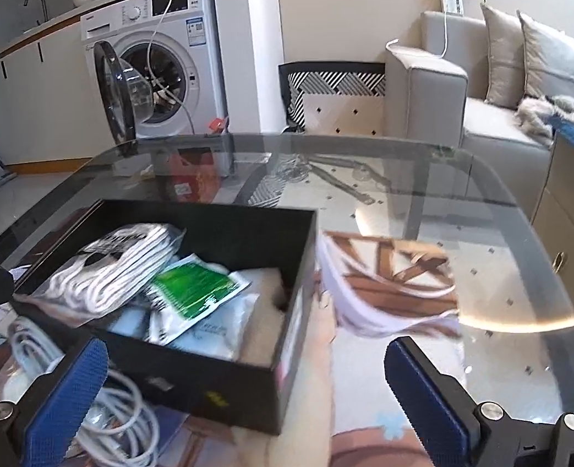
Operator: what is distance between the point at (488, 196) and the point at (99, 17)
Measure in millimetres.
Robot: Somewhere around 1477mm.
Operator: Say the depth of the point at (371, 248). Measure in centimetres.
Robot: That's 30.0cm.
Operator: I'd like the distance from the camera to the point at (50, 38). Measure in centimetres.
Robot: The camera is 118.2cm from the point at (50, 38).
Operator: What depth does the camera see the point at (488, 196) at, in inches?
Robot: It's 15.1in away.
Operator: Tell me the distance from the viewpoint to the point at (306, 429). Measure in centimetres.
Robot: About 16.8cm.
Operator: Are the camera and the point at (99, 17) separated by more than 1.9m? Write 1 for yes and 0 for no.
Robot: 0
